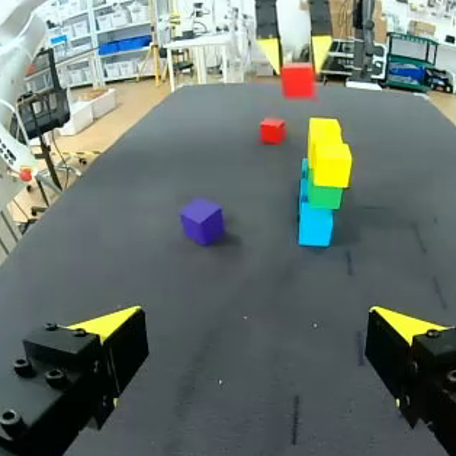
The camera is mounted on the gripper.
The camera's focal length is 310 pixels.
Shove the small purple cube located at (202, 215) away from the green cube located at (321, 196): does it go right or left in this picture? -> left
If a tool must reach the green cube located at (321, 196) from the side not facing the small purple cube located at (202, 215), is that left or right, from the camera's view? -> right
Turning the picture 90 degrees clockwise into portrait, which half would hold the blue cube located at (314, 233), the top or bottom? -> bottom
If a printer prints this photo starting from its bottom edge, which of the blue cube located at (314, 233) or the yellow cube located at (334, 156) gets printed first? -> the blue cube
